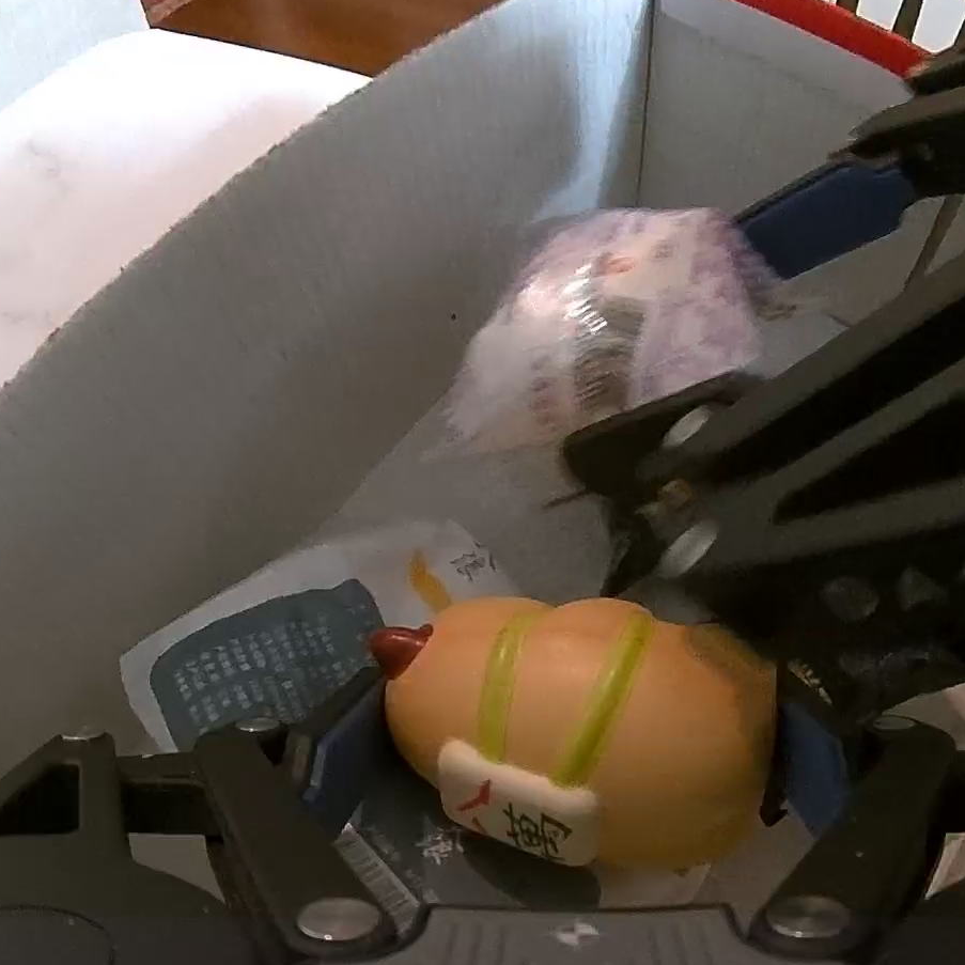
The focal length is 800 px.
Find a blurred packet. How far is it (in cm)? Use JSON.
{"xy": [615, 327], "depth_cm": 14.9}
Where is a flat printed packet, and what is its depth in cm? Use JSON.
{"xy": [281, 668], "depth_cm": 14.7}
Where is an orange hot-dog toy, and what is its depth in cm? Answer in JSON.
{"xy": [582, 732], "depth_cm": 11.6}
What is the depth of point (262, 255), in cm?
14.9
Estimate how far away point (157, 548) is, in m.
0.164
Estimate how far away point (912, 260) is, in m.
0.213
